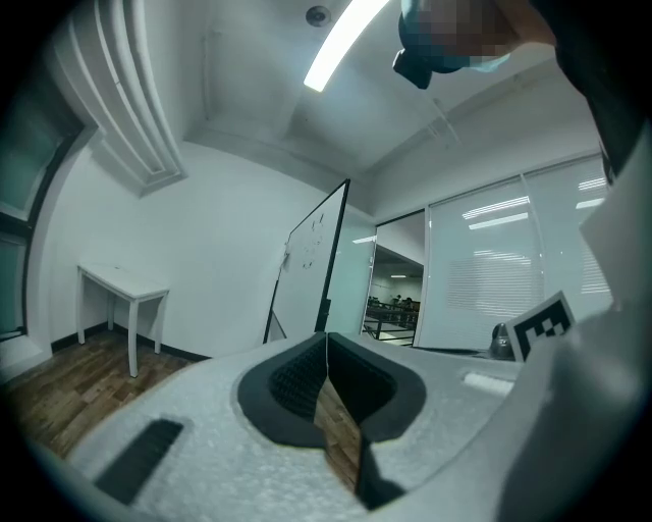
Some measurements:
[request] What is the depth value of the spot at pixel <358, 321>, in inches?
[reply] 85.5 inches
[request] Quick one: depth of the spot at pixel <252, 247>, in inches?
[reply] 65.3 inches
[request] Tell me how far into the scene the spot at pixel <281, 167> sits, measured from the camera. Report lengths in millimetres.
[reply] 2032 millimetres
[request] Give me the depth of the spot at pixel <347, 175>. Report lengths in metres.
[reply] 2.567 metres
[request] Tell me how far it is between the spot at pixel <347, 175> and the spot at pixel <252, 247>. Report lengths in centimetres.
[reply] 205.4 centimetres
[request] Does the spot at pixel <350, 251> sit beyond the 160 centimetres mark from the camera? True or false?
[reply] true
